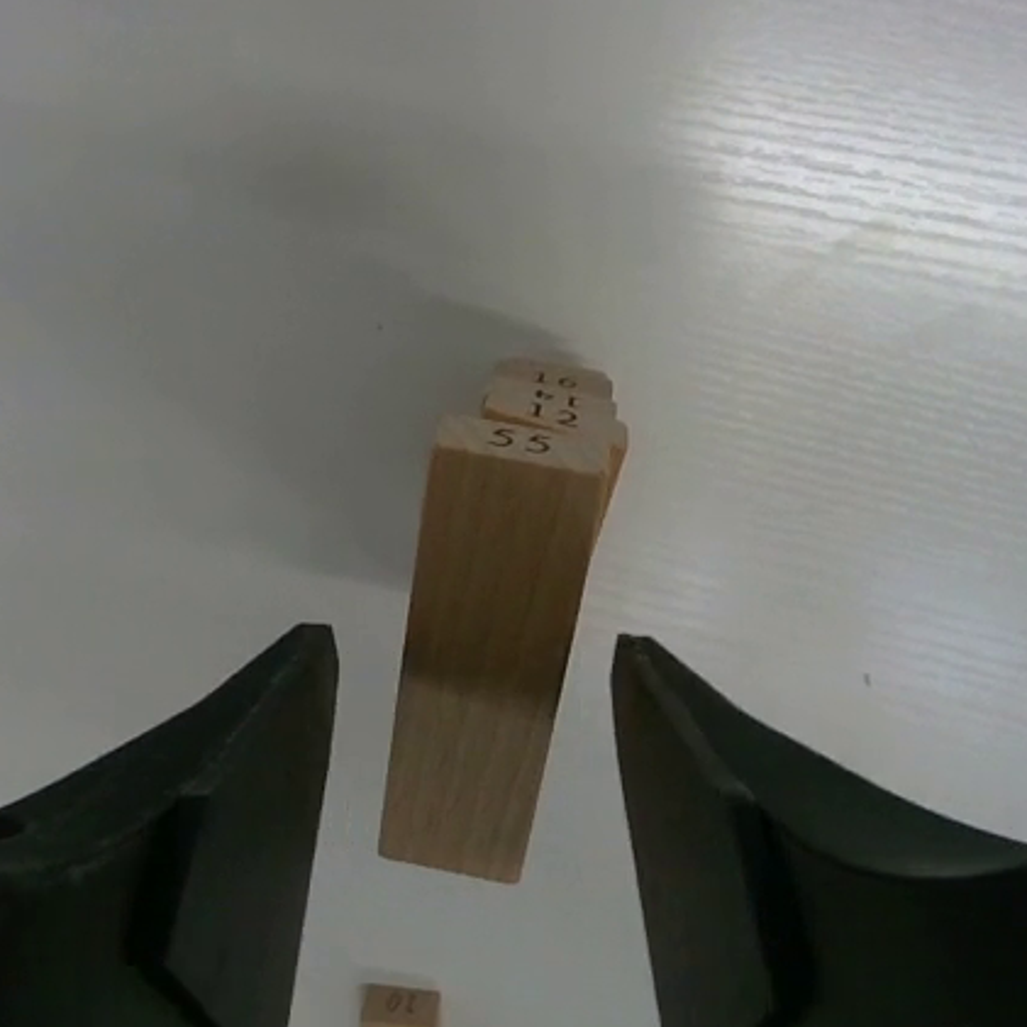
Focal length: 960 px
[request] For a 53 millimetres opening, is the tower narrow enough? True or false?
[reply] true
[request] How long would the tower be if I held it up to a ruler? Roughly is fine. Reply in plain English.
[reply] Maybe 102 millimetres.
